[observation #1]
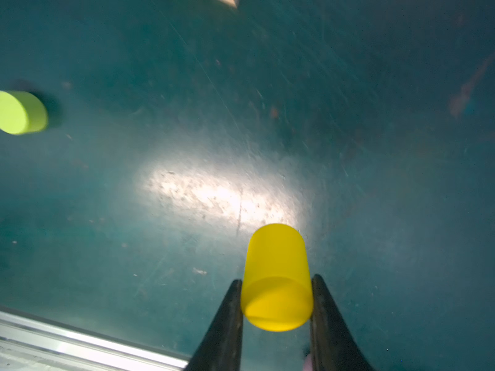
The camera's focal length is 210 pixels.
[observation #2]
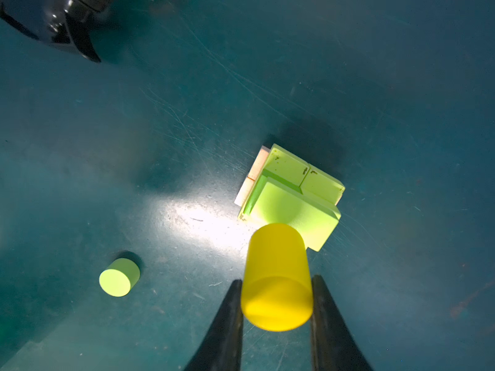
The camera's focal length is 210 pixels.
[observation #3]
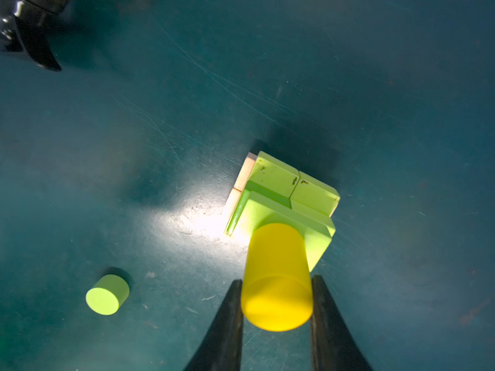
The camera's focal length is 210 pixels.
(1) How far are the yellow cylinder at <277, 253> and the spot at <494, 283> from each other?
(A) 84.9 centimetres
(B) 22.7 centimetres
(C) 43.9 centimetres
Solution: B
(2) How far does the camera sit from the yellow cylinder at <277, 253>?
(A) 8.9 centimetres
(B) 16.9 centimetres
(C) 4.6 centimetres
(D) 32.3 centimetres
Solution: A
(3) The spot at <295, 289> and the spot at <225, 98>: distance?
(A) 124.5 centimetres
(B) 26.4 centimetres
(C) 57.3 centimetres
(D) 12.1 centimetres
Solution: D
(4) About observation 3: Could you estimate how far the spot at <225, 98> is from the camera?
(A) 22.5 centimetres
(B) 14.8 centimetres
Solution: B
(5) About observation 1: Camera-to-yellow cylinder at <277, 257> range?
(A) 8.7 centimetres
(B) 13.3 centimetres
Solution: A
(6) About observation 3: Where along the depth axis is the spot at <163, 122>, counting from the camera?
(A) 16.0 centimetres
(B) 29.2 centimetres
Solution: A
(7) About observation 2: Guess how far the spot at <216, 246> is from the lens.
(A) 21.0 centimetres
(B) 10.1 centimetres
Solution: A
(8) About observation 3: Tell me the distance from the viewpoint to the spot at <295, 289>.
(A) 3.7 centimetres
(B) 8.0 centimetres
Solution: B
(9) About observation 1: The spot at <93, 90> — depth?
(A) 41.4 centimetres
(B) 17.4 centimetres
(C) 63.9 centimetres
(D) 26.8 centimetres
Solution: B
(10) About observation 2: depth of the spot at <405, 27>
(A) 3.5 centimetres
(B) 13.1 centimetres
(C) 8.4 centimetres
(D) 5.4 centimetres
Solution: B
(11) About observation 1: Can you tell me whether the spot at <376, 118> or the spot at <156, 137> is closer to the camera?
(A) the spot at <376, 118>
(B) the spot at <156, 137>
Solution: A
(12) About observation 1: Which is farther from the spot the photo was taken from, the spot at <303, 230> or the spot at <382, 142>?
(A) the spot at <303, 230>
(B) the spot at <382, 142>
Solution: A
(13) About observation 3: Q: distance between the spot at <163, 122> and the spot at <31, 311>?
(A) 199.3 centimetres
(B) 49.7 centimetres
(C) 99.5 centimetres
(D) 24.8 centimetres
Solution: D
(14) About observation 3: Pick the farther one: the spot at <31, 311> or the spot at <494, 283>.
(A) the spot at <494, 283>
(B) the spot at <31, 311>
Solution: B
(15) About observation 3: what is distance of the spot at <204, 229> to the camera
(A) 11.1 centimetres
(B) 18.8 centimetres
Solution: B
